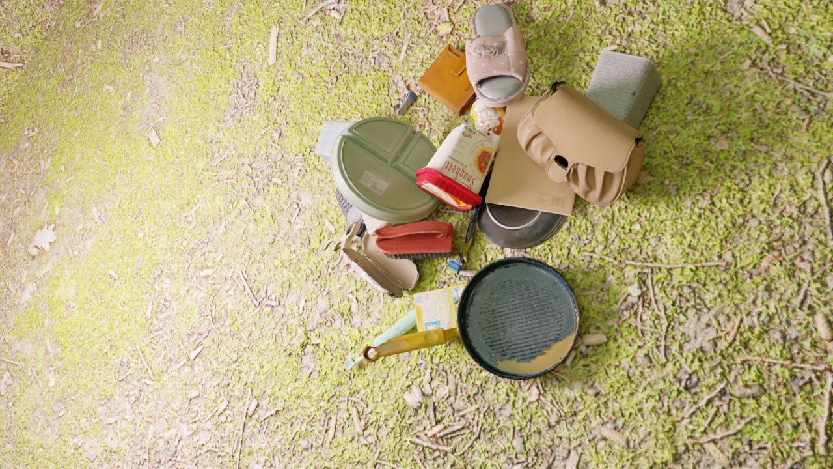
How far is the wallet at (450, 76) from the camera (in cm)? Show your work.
Endpoints: (430, 65), (476, 99)
Physical size ≈ 11.4 cm
Apparent size = √((476 - 430)² + (99 - 65)²) = 57 px
Focal length ≈ 600 px
Distance from the camera = focal length × physical size / apparent size = 600 × 11.4 / 57 = 120.0 cm
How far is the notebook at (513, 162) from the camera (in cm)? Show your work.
Endpoints: (530, 95), (530, 209)
Physical size ≈ 19.9 cm
Apparent size = 209 - 95 = 114 px
Distance from the camera = focal length × physical size / apparent size = 600 × 19.9 / 114 = 104.7 cm
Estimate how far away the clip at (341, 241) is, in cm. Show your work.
Endpoints: (323, 251), (361, 223)
Physical size ≈ 9.6 cm
Apparent size = √((361 - 323)² + (251 - 223)²) = 47 px
Distance from the camera = focal length × physical size / apparent size = 600 × 9.6 / 47 = 122.6 cm
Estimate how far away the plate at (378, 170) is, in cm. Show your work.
Endpoints: (330, 154), (434, 154)
Physical size ≈ 19.5 cm
Apparent size = 434 - 330 = 104 px
Distance from the camera = focal length × physical size / apparent size = 600 × 19.5 / 104 = 112.5 cm
